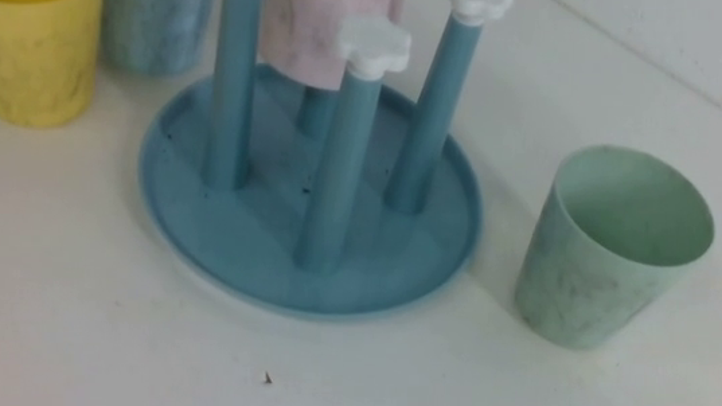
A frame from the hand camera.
**Question:** Planning a pinch grasp on the pale mint-green speckled plastic tumbler at pixel (625, 223): how wide is it (millimetres)? Digits only.
**Answer:** 70

**Question:** Okay, and how long is the pale mint-green speckled plastic tumbler at pixel (625, 223) (millimetres)? Digits only.
**Answer:** 104

**Question:** What's the depth of the pale mint-green speckled plastic tumbler at pixel (625, 223) in this frame (millimetres)? Digits only.
**Answer:** 434

